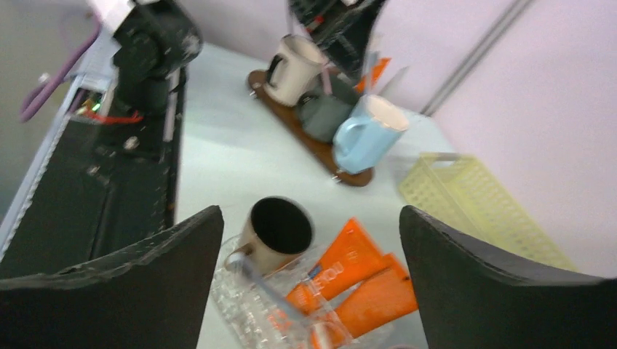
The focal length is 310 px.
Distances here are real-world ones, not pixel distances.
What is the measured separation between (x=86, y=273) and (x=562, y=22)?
948mm

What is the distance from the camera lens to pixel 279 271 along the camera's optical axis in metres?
0.31

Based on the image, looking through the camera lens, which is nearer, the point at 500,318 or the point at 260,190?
the point at 500,318

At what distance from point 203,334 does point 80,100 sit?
1.102 ft

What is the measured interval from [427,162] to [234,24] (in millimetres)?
505

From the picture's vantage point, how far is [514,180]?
2.402 feet

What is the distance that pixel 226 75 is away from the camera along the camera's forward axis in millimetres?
601

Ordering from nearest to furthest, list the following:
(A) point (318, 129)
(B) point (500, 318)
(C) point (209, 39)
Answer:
(B) point (500, 318) → (A) point (318, 129) → (C) point (209, 39)

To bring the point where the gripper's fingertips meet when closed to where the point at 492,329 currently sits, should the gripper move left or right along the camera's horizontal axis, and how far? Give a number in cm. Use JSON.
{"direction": "right", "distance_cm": 4.4}

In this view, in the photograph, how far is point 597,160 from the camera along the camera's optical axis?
0.60m

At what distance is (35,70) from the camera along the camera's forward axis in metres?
0.40

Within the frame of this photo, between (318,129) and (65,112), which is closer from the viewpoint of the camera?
(65,112)

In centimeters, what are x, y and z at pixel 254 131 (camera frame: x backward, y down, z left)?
(-52.4, -7.3, 9.5)

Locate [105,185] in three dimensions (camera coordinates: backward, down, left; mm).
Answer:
(-337, 10, 223)

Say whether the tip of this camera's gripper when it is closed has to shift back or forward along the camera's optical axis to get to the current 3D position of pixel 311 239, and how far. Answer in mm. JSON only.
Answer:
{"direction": "forward", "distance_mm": 154}

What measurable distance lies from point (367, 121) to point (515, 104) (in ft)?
1.75

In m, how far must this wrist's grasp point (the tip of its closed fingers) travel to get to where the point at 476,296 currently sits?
0.08

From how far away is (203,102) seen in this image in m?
0.52

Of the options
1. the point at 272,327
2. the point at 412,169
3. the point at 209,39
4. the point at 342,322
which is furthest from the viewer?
the point at 209,39

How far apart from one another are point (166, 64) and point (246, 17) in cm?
39.1

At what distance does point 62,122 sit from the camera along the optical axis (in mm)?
367

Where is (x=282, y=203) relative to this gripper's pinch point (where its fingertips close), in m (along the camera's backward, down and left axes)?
(-0.176, 0.011, 0.029)

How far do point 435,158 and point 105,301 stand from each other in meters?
0.59

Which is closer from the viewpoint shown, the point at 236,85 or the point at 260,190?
the point at 260,190

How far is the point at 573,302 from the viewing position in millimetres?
51

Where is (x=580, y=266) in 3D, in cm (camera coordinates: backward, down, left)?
(-60.1, 17.6, -52.3)

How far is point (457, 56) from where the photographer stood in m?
0.87
